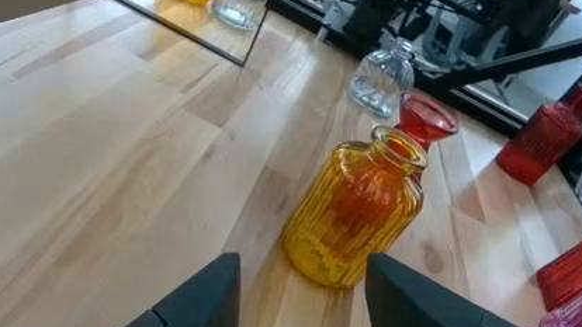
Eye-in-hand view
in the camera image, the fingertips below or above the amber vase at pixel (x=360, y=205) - Below.
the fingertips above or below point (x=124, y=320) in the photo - Above.
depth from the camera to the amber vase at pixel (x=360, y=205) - 249 millimetres.
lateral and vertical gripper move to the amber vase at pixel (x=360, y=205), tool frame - Right: 39 millimetres / down: 35 millimetres.
